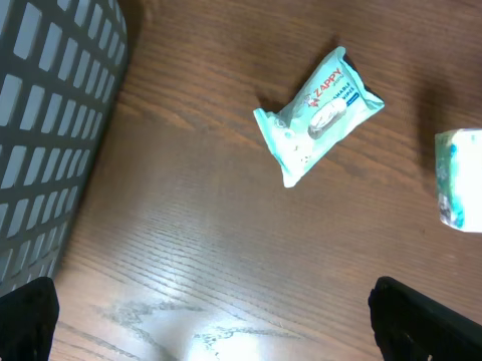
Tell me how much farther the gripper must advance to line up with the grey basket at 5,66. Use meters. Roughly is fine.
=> 0.09 meters
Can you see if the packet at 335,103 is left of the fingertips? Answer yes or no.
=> no
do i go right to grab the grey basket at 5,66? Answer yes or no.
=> no
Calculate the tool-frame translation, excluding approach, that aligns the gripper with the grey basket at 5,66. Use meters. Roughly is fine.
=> 0.10 meters to the left, then 0.05 meters up
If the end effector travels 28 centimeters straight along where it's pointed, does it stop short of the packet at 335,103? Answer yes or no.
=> no
